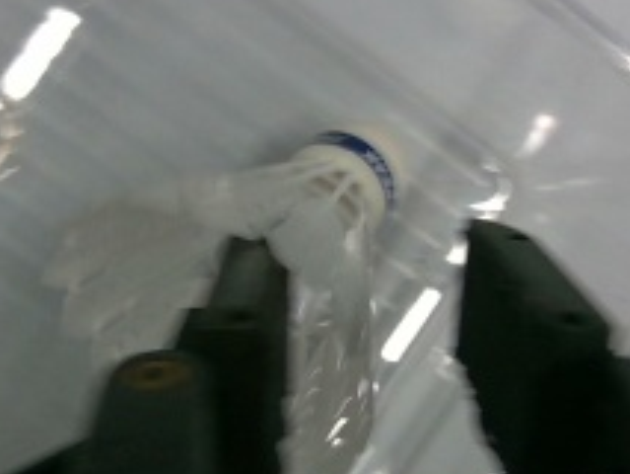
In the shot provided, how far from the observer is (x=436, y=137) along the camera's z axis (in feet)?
0.580

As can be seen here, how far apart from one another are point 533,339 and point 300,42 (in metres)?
0.117

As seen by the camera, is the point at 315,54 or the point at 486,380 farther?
the point at 315,54

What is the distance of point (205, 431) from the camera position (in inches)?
2.63

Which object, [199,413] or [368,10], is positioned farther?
[368,10]

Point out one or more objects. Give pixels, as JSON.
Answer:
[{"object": "white shuttlecock", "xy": [312, 199]}, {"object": "clear plastic tray", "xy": [604, 87]}]

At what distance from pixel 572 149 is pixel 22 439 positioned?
6.67 inches

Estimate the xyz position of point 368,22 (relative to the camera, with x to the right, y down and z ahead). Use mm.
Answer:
(14, -57, 173)

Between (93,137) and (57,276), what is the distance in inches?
1.45

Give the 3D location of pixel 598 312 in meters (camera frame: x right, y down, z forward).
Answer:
(0.036, 0.009, 0.080)

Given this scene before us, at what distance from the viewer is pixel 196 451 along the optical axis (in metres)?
0.061

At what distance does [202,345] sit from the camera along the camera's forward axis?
7.9 cm

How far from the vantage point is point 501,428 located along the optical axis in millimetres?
86

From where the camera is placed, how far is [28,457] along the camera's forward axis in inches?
6.56

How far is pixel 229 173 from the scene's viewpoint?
0.556 feet

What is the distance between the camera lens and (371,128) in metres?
0.174

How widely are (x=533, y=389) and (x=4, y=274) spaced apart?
13.7 cm

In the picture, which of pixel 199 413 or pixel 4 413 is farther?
pixel 4 413
